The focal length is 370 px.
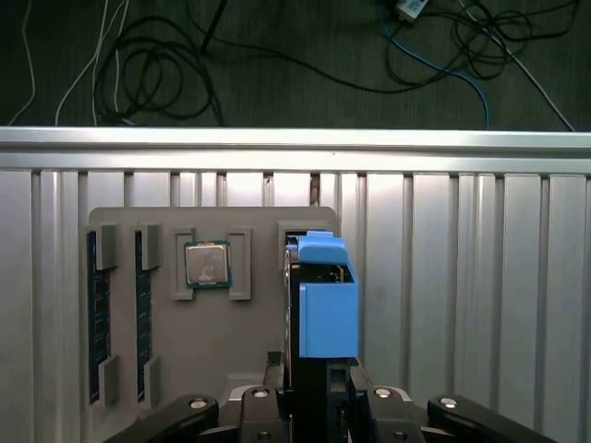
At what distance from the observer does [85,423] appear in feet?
1.039

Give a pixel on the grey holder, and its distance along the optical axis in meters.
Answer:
[250,355], 0.307 meters

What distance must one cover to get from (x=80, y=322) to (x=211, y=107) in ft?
3.134

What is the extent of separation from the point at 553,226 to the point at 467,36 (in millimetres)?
1068

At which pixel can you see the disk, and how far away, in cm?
(313, 278), 12.9 cm

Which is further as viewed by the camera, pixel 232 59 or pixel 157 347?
pixel 232 59

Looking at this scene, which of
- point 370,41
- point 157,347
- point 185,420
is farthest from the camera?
point 370,41

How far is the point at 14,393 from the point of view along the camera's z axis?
1.033ft

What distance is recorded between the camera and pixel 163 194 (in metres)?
0.312

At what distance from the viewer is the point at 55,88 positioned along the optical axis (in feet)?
3.798

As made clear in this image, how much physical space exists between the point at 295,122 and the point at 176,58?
1.396 ft

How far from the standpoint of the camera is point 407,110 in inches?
45.21

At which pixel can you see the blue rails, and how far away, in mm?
(328, 322), 120 mm

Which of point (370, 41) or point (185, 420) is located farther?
point (370, 41)

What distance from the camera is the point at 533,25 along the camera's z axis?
113.5 centimetres

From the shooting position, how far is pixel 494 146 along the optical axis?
0.310 meters

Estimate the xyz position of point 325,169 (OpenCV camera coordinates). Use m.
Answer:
(0.026, -0.049, 0.313)

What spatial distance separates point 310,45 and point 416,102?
37.7 cm

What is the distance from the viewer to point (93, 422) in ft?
1.014

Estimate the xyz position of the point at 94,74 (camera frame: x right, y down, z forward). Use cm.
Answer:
(-64.1, -48.6, 115.4)
